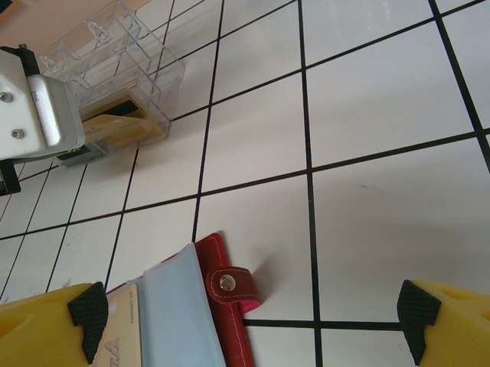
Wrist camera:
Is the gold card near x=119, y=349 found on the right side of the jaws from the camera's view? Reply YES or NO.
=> NO
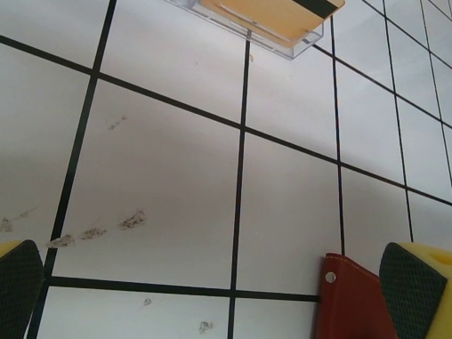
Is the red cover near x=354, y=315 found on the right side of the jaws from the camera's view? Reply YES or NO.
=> YES
